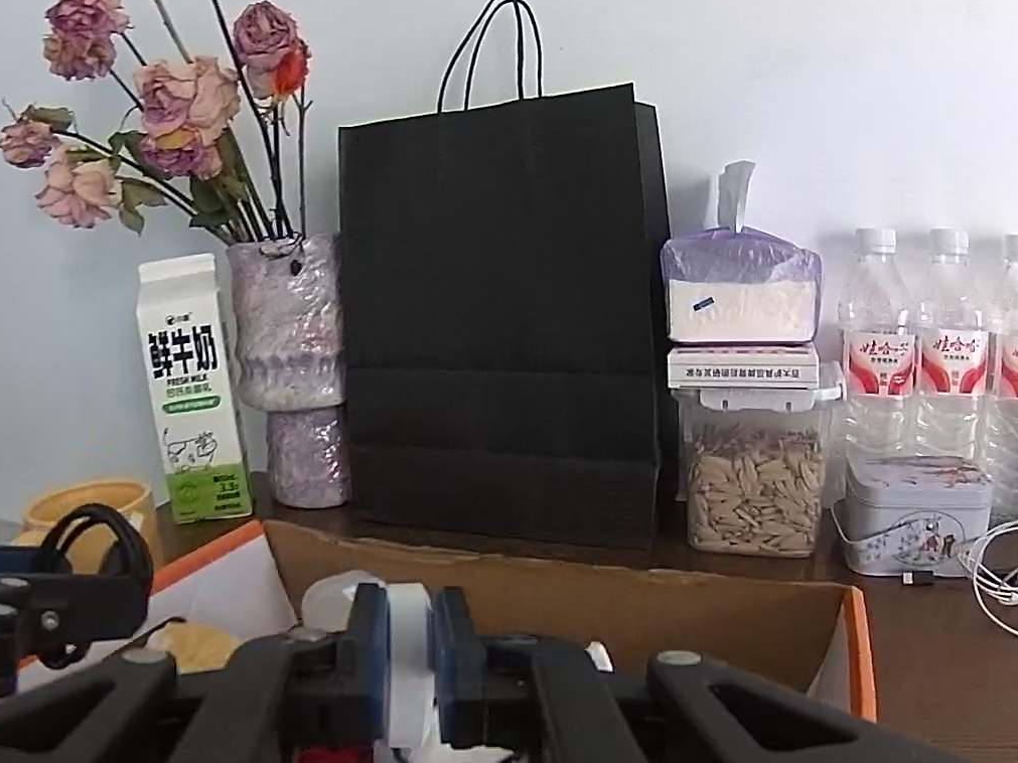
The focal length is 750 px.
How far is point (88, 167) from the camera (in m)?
0.57
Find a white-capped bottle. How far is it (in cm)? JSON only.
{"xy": [952, 324], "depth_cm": 44.2}
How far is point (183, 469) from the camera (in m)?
0.64
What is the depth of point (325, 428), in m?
0.65
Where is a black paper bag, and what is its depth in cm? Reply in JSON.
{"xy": [504, 234], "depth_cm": 52.5}
